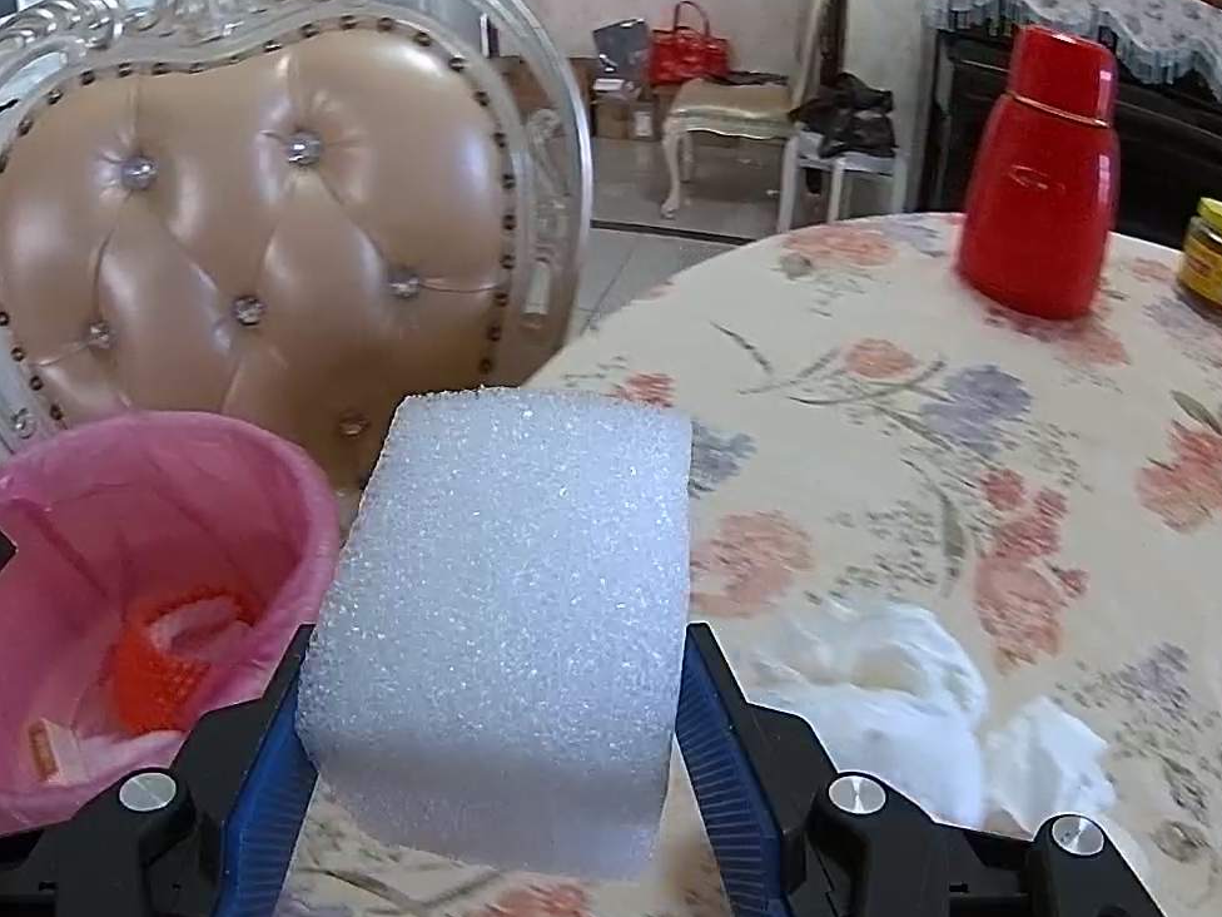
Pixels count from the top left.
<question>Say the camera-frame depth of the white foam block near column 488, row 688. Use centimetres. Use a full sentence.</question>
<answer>The white foam block near column 488, row 688 lies at roughly 9.3 cm from the camera.</answer>
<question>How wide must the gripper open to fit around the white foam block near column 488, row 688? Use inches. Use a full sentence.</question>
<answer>The width across the white foam block near column 488, row 688 works out to 2.0 in.</answer>
